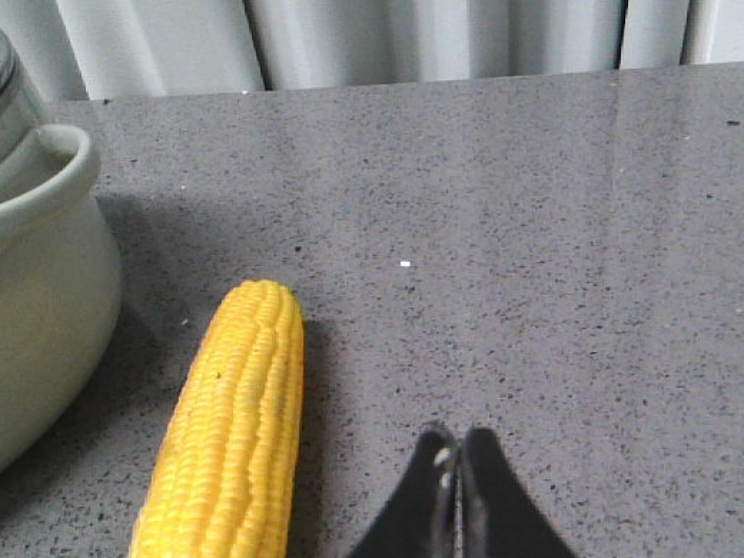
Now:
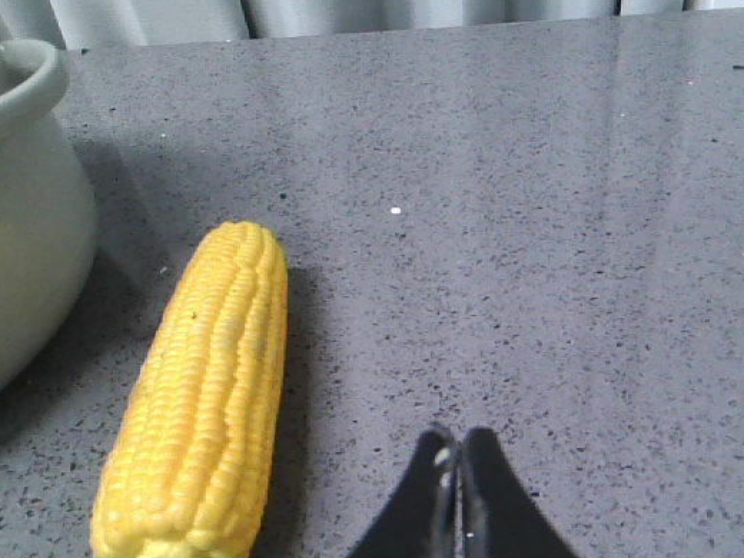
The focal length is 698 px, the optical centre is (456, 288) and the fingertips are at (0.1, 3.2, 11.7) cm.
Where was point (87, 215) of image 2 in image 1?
[115, 273]
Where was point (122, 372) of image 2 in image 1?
[146, 424]
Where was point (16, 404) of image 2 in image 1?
[46, 454]
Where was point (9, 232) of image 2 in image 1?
[44, 297]
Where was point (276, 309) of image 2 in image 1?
[294, 366]
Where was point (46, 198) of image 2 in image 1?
[79, 262]
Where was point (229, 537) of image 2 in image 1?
out of view
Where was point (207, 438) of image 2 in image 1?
[232, 496]
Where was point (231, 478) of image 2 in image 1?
[254, 535]
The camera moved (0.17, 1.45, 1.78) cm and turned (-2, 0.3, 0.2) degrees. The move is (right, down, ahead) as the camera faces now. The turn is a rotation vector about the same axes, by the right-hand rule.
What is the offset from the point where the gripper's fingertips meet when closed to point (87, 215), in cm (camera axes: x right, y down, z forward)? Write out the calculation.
Match in image 1: (115, 273)
Lens distortion: small
Corrected for the turn = (115, 273) rotated by (2, -0.3, -0.2) degrees = (110, 250)
Shift in y = 250 - 215 = 35 px
Pixels from centre = 250 - 288 = -38 px
Depth = (focal length * move down - pixels from centre * move ahead) / shift = (698 * 1.45 - (-38) * 1.78) / 35 = (1012.1 - (-67.64)) / 35 = 1079.74 / 35 = 30.8 cm
Right of the camera: about -16.0 cm
Down from the camera: about -3.2 cm
From the fingertips = (right, down, depth) - fingertips = (-16.0, -3.2, 30.8) - (0.1, 3.2, 11.7) = (-16.1, -6.4, 19.1) cm
Between the fingers? no
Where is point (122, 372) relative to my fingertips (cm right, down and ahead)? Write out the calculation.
Match in image 1: (146, 424)
Lens distortion: small
Corrected for the turn = (146, 424) rotated by (2, -0.3, -0.2) degrees = (144, 400)
Shift in y = 400 - 372 = 28 px
Pixels from centre = 400 - 288 = 112 px
Depth = (focal length * move down - pixels from centre * move ahead) / shift = (698 * 1.45 - 112 * 1.78) / 28 = (1012.1 - 199.36) / 28 = 812.74 / 28 = 29.0 cm
Right of the camera: about -13.7 cm
Down from the camera: about 3.5 cm
From the fingertips = (right, down, depth) - fingertips = (-13.7, 3.5, 29.0) - (0.1, 3.2, 11.7) = (-13.8, 0.3, 17.3) cm
Between the fingers? no
